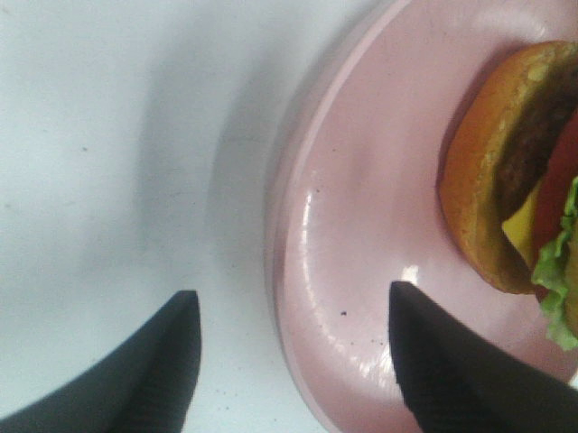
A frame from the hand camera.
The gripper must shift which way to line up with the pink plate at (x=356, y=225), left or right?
Right.
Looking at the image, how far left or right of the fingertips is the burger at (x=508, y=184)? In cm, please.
8.1 cm to the right.
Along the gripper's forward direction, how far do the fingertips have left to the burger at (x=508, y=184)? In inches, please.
2.2 in.
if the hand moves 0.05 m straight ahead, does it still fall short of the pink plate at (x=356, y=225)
Yes.
